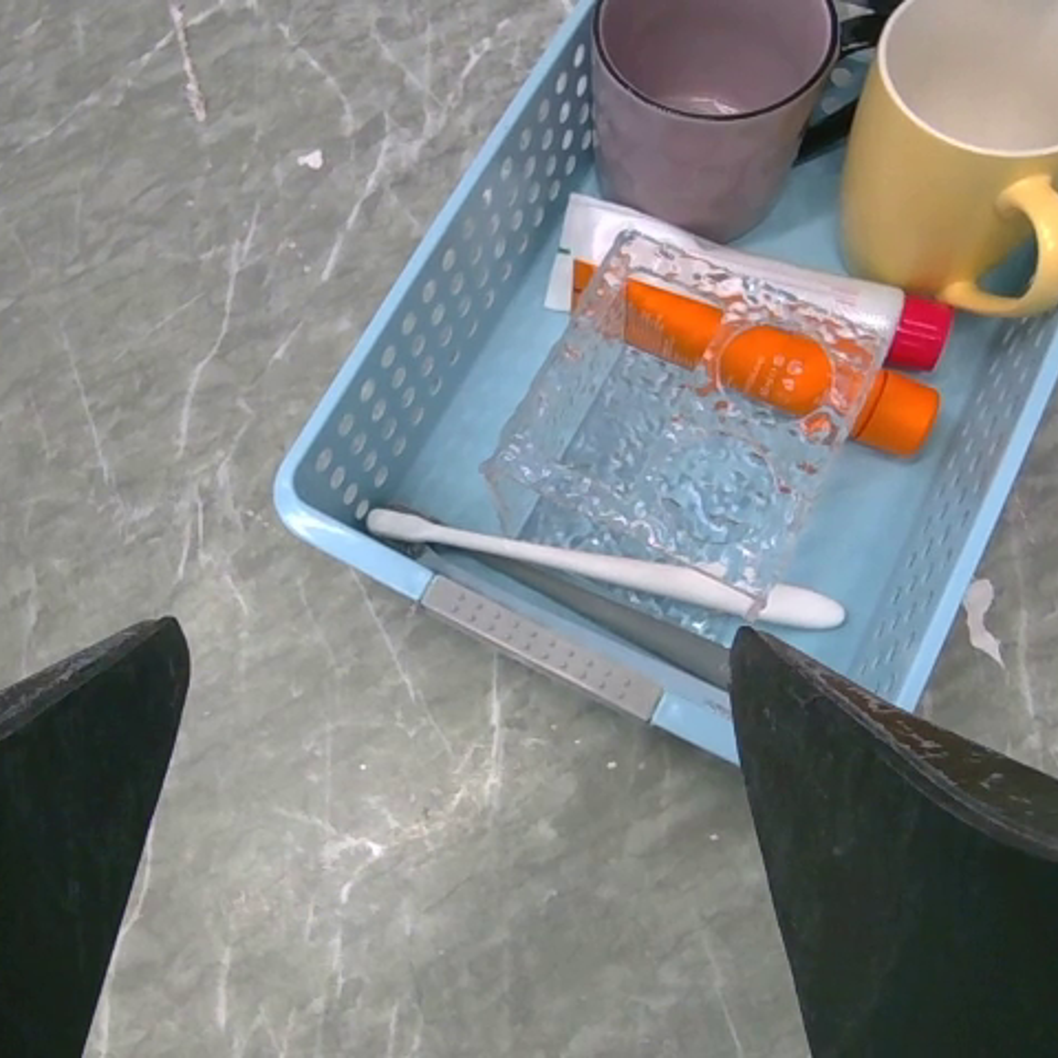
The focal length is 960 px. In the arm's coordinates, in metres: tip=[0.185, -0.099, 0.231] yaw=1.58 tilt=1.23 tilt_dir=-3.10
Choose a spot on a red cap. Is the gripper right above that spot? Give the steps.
Red cap: pixel (920, 336)
Where the gripper would land: (523, 781)
Error right in the image ≈ 0.156 m
Error up in the image ≈ 0.165 m
Image right, in the arm's axes = (cos(yaw), sin(yaw)) = (cos(1.58), sin(1.58)) = (-0.009, 1.000)
Image up, in the arm's axes = (-sin(yaw), cos(yaw)) = (-1.000, -0.009)
Move = error right * image right + error up * image up = 0.156 * (-0.009, 1.000) + 0.165 * (-1.000, -0.009) = (-0.166, 0.155) m
New position = tip + move = (0.185, -0.099) + (-0.166, 0.155) = (0.019, 0.056) m
Length of the move = sqrt((-0.166)^2 + 0.155^2) = 0.227 m
Lined up (within 0.02 m)? 0.227 >= 0.02, so no
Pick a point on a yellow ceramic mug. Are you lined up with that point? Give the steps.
Yellow ceramic mug: pixel (999, 82)
Where the gripper would land: (523, 781)
Error right in the image ≈ 0.172 m
Error up in the image ≈ 0.230 m
Image right, in the arm's axes = (cos(yaw), sin(yaw)) = (cos(1.58), sin(1.58)) = (-0.009, 1.000)
Image up, in the arm's axes = (-sin(yaw), cos(yaw)) = (-1.000, -0.009)
Move = error right * image right + error up * image up = 0.172 * (-0.009, 1.000) + 0.230 * (-1.000, -0.009) = (-0.232, 0.170) m
New position = tip + move = (0.185, -0.099) + (-0.232, 0.170) = (-0.047, 0.071) m
Length of the move = sqrt((-0.232)^2 + 0.170^2) = 0.288 m
Lined up (within 0.02 m)? 0.288 >= 0.02, so no
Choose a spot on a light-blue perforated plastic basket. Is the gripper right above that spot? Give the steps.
Light-blue perforated plastic basket: pixel (395, 441)
Where the gripper would land: (523, 781)
Error right in the image ≈ -0.050 m
Error up in the image ≈ 0.128 m
Image right, in the arm's axes = (cos(yaw), sin(yaw)) = (cos(1.58), sin(1.58)) = (-0.009, 1.000)
Image up, in the arm's axes = (-sin(yaw), cos(yaw)) = (-1.000, -0.009)
Move = error right * image right + error up * image up = -0.050 * (-0.009, 1.000) + 0.128 * (-1.000, -0.009) = (-0.128, -0.051) m
New position = tip + move = (0.185, -0.099) + (-0.128, -0.051) = (0.057, -0.150) m
Length of the move = sqrt((-0.128)^2 + (-0.051)^2) = 0.138 m
Lined up (within 0.02 m)? 0.138 >= 0.02, so no
